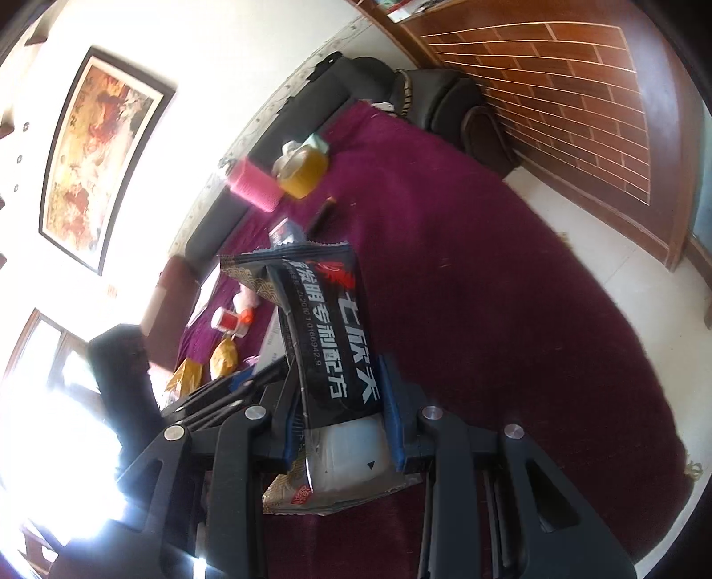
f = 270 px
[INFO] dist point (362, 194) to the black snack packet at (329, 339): 267 millimeters
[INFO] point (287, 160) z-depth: 583 millimeters
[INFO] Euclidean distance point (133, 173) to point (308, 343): 2206 millimeters
